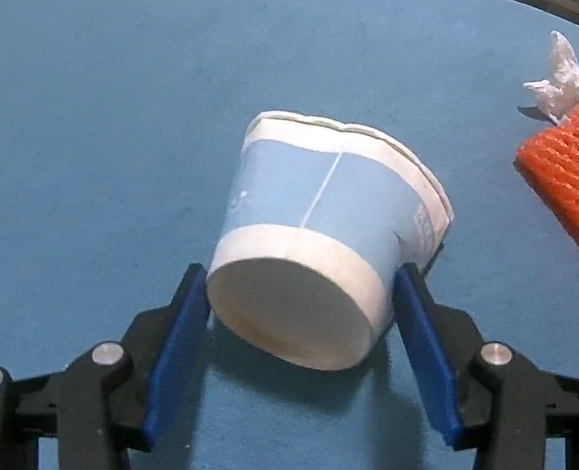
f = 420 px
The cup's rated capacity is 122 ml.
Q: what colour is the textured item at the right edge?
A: It's orange-red.
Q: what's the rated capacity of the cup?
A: 122 ml
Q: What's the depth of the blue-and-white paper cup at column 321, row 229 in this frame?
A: Somewhere near 10.6cm.
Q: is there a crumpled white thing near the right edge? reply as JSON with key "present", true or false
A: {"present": true}
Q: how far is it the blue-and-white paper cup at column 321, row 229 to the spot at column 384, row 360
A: About 5.9cm.
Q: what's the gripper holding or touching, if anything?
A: a paper cup
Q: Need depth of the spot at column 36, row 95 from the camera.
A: 21.0cm from the camera.
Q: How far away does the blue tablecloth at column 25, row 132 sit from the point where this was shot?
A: Somewhere near 19.1cm.
